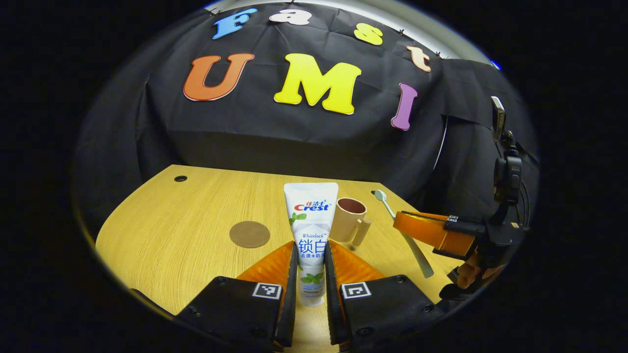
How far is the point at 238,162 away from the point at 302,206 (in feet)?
1.806

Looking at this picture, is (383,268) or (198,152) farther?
(198,152)

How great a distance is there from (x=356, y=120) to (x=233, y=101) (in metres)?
0.517

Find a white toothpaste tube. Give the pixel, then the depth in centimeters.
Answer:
(310,220), 12.4 centimeters

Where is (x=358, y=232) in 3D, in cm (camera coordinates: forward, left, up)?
(28.7, -9.4, -12.1)

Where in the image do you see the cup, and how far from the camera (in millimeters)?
(347, 219), 307 millimeters

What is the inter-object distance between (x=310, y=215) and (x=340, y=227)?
227mm

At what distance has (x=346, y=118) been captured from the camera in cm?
62.1

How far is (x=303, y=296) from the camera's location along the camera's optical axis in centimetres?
12.3

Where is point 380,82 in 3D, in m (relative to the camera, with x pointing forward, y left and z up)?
(0.556, -0.326, 0.519)

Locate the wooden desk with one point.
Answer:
(161, 230)

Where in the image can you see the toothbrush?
(419, 255)

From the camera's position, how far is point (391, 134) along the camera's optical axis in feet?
2.227

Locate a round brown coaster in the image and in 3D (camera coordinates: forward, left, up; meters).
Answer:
[249, 234], at (0.305, 0.137, -0.137)

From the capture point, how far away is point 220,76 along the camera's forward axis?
1.310 ft

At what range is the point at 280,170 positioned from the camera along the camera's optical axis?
0.645 meters

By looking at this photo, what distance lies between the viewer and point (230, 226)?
31.1 centimetres

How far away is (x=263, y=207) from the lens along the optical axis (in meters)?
0.419

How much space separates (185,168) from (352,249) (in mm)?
688

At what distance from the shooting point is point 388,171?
30.25 inches

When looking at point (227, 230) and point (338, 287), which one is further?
point (227, 230)

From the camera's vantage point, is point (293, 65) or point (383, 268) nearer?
point (383, 268)
